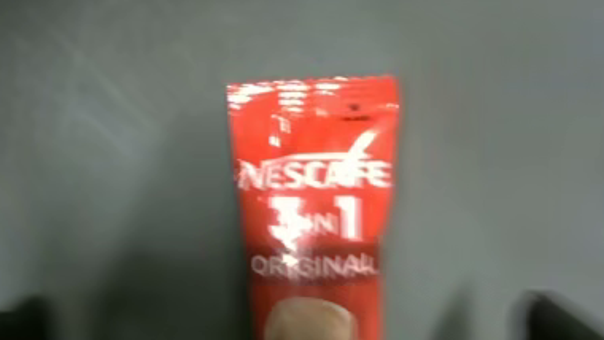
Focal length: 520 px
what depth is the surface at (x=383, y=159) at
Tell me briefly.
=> Around 112 mm.
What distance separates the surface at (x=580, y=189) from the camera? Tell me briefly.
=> Depth: 130 mm.
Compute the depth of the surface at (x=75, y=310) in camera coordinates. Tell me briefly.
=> Roughly 90 mm.
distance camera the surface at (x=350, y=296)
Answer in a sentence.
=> I'd say 108 mm.
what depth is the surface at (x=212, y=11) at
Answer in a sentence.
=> It's about 106 mm away.
